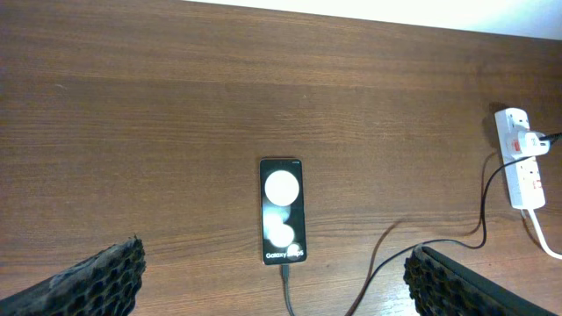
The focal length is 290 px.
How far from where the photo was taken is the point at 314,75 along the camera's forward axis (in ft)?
1.718

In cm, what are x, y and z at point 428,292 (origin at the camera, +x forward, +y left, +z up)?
(8.8, -4.6, -4.2)

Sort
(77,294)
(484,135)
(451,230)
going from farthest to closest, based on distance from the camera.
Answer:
(484,135)
(451,230)
(77,294)

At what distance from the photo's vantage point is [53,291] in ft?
0.203

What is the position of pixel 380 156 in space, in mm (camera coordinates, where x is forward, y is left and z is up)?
(525, -183, 3)

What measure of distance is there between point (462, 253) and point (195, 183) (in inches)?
19.65

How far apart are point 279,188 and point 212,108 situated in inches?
6.72

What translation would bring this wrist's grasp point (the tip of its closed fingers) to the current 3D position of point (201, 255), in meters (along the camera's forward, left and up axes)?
(0.325, 0.117, -0.110)

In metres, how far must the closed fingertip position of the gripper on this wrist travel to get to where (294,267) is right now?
0.382

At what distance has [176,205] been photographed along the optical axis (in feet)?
1.395

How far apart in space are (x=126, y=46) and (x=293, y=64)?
279 millimetres

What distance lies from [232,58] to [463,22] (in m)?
0.507

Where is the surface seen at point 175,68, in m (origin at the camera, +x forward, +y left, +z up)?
(0.464, 0.173, 0.146)

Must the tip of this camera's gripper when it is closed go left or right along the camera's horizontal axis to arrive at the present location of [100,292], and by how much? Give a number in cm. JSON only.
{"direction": "left", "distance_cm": 4.6}

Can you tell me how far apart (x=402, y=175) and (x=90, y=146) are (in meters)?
0.519

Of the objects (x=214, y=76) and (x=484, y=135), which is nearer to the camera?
(x=214, y=76)

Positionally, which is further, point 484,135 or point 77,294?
point 484,135

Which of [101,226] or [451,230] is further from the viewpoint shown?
[451,230]

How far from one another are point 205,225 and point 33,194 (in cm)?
23.4

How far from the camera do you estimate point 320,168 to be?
49.2 centimetres

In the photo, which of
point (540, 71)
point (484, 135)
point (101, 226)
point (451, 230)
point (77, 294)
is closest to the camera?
point (77, 294)

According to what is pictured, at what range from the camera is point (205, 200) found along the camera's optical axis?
43.7 cm

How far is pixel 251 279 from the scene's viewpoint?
16.97 inches

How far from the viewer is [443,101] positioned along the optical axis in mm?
586

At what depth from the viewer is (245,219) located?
1.461 feet

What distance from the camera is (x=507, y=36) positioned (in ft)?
2.198

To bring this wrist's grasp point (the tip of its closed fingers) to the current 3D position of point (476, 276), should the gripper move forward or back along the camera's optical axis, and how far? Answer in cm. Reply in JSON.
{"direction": "back", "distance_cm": 2.4}
